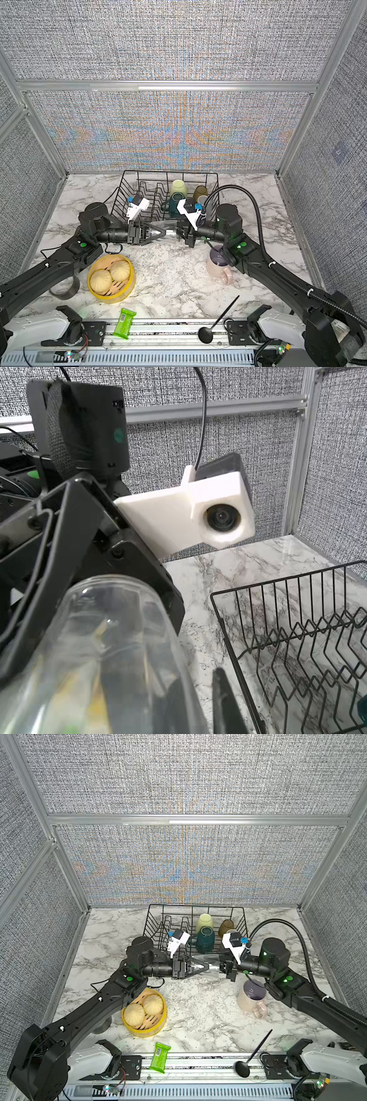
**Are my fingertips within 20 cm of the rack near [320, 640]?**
No

